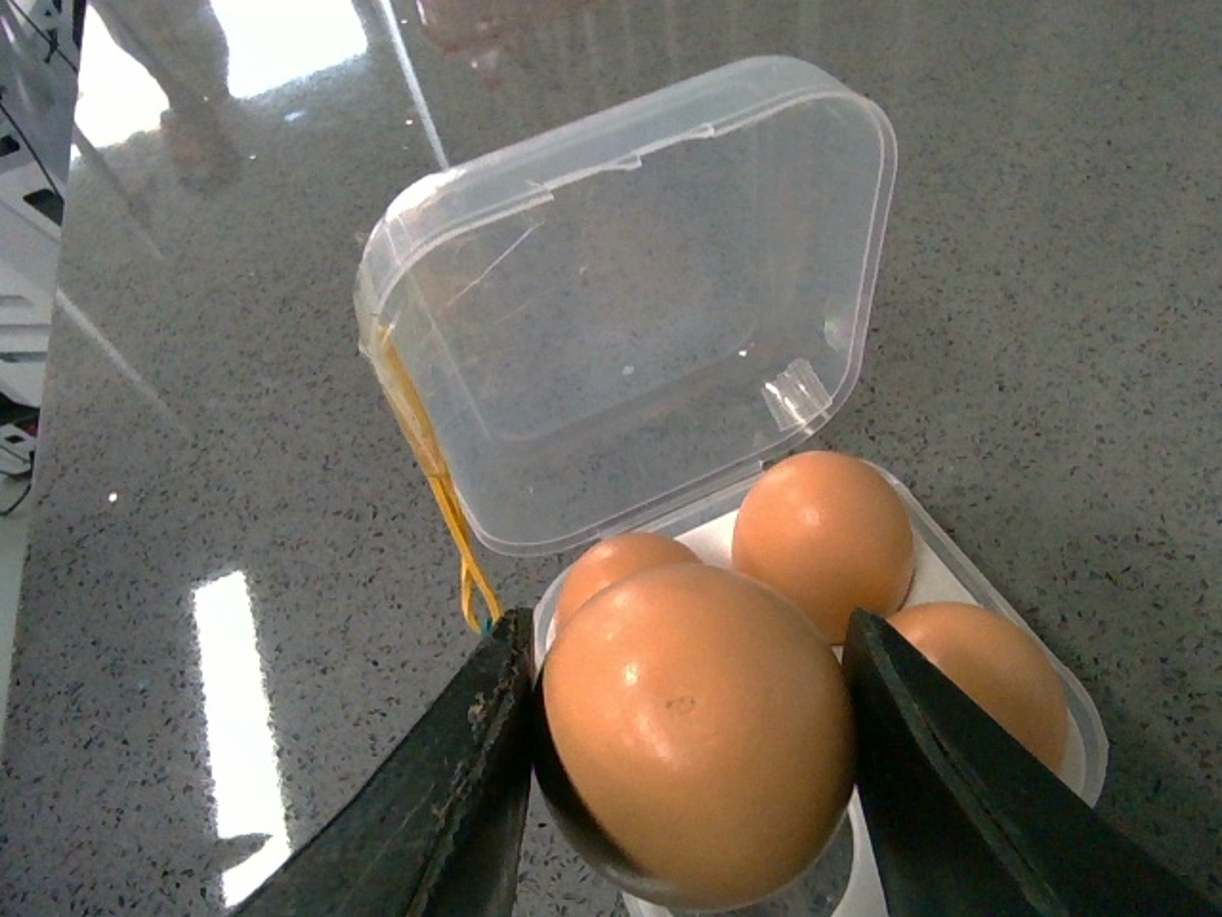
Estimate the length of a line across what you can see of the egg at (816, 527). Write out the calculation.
True size ≈ 4.3 cm
Edges: (756, 481), (904, 596)
Size in pixels = sqrt((904 - 756)^2 + (596 - 481)^2) = 187 px
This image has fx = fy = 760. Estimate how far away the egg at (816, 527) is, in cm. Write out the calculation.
Distance from the camera = focal length * true size / size in pixels = 760 * 4.3 / 187 = 17.5 cm
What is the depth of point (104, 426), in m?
0.350
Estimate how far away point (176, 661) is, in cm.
25.1
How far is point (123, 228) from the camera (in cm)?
49.0
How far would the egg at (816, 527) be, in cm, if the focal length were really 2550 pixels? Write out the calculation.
Distance from the camera = focal length * true size / size in pixels = 2550 * 4.3 / 187 = 58.6 cm
